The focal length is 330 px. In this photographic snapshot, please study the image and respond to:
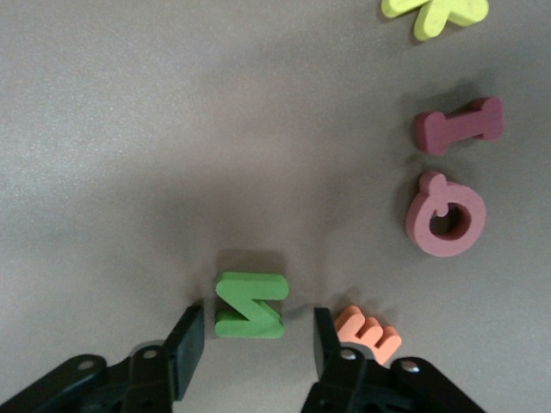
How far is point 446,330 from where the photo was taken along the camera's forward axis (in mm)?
171

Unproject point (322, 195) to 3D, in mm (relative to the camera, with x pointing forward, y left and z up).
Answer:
(144, -19, 6)

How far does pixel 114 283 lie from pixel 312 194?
0.315ft

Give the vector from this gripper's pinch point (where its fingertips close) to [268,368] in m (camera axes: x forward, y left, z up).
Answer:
(0.004, -0.005, -0.018)

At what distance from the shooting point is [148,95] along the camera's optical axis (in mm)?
127

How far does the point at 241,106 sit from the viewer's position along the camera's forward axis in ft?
0.428

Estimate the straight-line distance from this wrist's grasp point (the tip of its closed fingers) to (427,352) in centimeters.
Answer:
9.0

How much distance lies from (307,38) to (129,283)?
12.7 centimetres

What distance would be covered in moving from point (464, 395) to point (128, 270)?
5.22 inches

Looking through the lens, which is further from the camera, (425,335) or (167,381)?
(425,335)

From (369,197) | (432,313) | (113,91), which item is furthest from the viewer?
(432,313)

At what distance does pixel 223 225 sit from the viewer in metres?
0.144

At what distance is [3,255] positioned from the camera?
0.459ft

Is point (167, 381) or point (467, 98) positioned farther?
point (467, 98)

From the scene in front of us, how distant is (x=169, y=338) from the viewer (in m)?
0.127

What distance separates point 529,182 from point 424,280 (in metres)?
0.065

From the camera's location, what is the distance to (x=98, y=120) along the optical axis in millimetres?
128

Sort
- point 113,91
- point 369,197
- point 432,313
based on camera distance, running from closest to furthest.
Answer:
point 113,91 < point 369,197 < point 432,313

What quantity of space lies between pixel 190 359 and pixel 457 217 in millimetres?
132

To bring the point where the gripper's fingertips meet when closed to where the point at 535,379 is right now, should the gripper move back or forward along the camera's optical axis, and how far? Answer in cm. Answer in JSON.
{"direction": "forward", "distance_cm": 2.1}

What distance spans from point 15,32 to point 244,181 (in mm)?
96

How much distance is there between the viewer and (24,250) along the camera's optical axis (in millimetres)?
140

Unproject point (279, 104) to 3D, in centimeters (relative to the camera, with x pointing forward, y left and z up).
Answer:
(13.1, 0.0, 4.2)

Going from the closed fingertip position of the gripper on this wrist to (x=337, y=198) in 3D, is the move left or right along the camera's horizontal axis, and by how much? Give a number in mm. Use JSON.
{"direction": "right", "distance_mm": 36}

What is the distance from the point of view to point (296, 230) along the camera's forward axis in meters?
0.147

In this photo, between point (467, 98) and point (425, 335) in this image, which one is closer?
point (467, 98)

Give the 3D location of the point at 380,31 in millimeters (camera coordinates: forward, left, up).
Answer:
(127, -39, 68)
